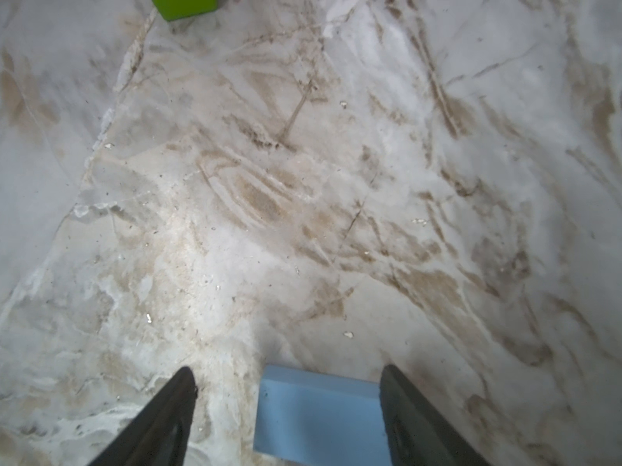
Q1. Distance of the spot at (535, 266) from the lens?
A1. Its depth is about 12.4 cm.

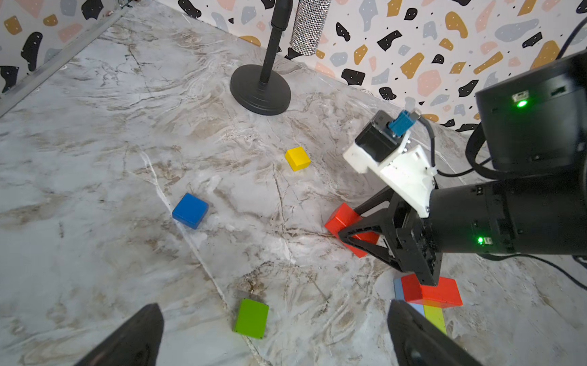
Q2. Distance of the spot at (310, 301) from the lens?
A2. Its depth is about 27.2 cm.

